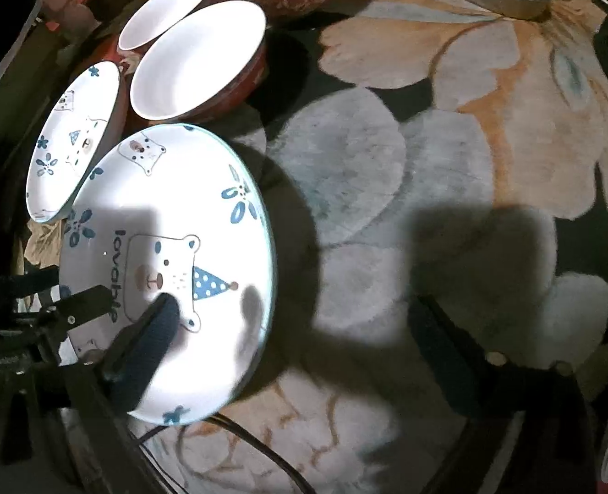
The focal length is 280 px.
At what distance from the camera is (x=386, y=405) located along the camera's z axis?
13.4cm

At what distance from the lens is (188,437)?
0.16 meters

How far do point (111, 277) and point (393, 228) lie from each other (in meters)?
0.20

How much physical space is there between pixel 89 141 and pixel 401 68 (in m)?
0.30

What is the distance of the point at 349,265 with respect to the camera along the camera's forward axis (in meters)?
0.15

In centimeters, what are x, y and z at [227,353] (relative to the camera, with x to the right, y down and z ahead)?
(-4.2, 6.0, 14.5)

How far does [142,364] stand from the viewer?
0.08 metres

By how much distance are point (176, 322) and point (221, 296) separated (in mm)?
51

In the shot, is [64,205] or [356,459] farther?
[64,205]

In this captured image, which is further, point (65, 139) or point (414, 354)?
point (65, 139)

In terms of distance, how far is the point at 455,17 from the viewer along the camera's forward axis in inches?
5.87

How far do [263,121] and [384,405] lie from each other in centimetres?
19.1

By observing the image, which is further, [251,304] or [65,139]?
[65,139]

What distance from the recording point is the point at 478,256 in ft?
0.43

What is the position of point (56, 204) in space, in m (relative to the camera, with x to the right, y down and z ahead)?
(-0.267, -0.039, 0.214)

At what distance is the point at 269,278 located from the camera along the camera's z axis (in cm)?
11.7

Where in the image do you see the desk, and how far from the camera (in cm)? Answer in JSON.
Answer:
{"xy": [386, 169], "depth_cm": 15.1}

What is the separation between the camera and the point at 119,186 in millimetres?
177
